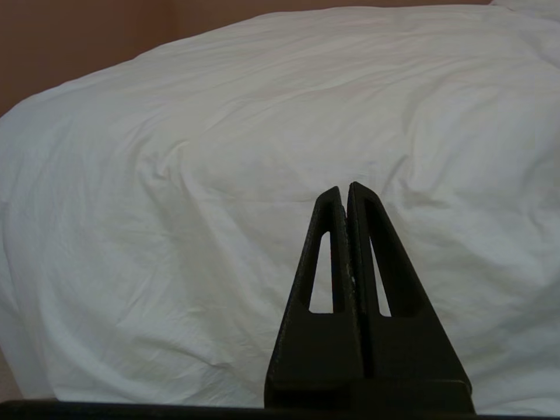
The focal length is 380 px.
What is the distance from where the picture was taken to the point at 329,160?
459mm

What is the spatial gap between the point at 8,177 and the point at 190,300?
319 millimetres

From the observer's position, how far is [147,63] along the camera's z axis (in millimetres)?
847

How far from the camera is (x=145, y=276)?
50.0cm

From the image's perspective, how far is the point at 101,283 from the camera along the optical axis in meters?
0.491

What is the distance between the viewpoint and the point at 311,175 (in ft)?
1.499

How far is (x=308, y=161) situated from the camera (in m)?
0.465

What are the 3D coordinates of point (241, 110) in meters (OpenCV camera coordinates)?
(-0.055, -0.147, 0.567)

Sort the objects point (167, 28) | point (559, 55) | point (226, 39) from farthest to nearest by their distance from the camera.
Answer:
point (167, 28), point (226, 39), point (559, 55)

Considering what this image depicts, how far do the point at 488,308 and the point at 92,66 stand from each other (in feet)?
6.771

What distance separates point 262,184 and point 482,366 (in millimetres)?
340

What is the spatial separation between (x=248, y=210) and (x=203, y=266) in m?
0.091

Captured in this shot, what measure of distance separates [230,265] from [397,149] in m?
0.248

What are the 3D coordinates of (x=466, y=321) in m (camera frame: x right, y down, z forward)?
(0.214, 0.128, 0.414)

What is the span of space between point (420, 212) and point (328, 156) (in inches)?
5.09

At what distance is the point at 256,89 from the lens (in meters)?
0.640

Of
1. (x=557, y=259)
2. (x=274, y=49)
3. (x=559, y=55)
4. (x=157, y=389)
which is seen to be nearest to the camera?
(x=557, y=259)

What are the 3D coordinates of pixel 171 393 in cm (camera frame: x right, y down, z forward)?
(-13.7, 23.4, 49.2)

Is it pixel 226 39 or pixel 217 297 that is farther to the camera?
pixel 226 39

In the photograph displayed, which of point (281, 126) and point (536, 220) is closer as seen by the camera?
point (536, 220)

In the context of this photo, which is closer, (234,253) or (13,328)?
(234,253)

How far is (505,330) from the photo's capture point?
1.333 ft

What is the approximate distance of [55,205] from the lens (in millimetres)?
520
